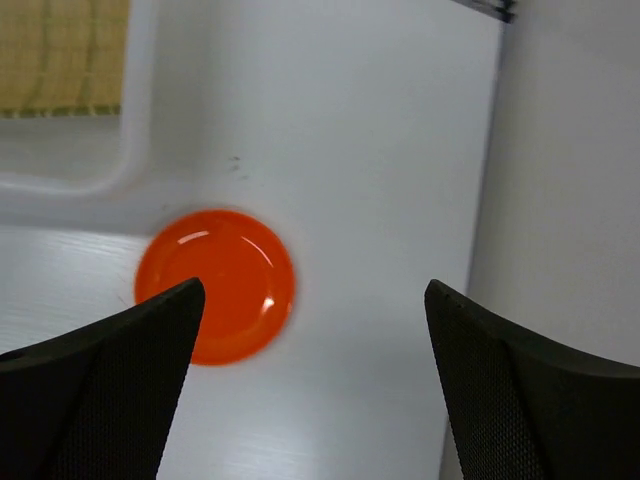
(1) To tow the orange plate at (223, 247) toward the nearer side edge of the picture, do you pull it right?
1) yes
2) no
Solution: 2
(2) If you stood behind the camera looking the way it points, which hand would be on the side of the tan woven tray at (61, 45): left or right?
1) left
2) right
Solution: 1
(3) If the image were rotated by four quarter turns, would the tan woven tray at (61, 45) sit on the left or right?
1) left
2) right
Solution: 1
